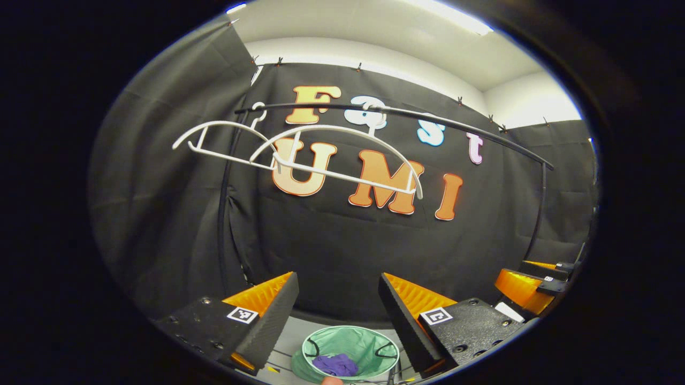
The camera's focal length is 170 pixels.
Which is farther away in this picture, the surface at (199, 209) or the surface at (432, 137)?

the surface at (432, 137)

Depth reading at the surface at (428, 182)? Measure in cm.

approximately 81 centimeters

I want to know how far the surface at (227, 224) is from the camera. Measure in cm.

approximately 75 centimeters

